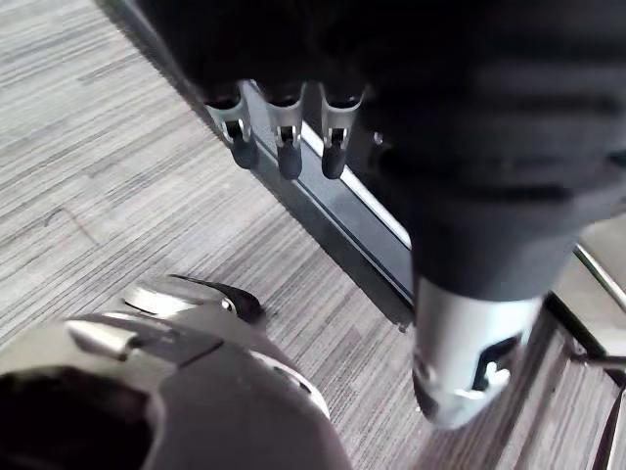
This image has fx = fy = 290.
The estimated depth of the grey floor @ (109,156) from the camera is 59.8 centimeters.
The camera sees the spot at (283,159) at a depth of 17.8 centimeters.
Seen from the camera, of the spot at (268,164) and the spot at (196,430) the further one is the spot at (268,164).
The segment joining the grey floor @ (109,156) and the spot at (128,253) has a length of 20.9 centimeters.
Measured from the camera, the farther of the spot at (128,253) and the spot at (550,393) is the spot at (550,393).
